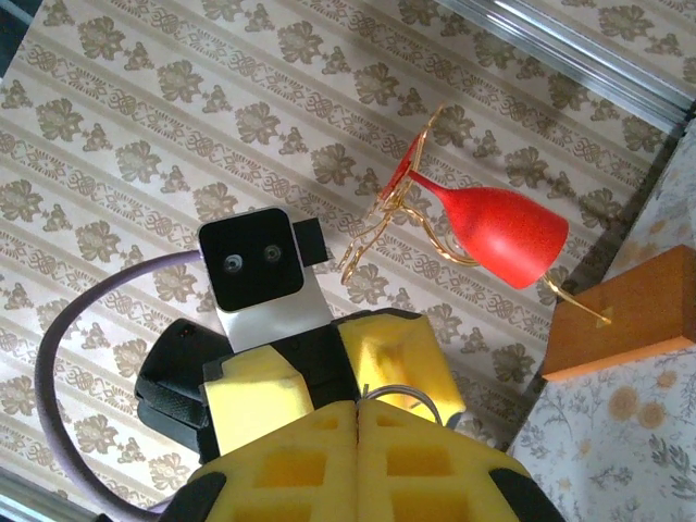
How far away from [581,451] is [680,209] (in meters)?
0.322

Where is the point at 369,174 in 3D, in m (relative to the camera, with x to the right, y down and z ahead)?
(0.029, -0.136, 0.673)

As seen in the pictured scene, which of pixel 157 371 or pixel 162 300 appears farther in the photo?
pixel 162 300

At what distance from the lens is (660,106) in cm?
64.4

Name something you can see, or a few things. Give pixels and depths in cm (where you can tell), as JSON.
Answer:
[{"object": "orange block", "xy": [620, 315], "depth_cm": 50.5}, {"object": "red wine glass", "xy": [498, 234]}]

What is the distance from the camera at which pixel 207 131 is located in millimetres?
665

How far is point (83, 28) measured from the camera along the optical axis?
0.654 metres

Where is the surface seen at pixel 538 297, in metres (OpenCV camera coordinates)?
(0.303, 0.059, 0.683)

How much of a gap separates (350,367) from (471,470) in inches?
4.53

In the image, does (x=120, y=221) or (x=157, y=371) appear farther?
(x=120, y=221)

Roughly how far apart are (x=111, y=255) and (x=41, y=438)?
1.044 ft

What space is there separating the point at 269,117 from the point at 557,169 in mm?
465

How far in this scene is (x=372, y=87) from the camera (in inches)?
26.24

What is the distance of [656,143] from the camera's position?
0.671 metres

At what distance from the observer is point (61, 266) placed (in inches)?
26.35

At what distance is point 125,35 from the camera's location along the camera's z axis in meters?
0.656

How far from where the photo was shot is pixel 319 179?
0.672 meters

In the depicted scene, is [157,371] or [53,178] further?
[53,178]
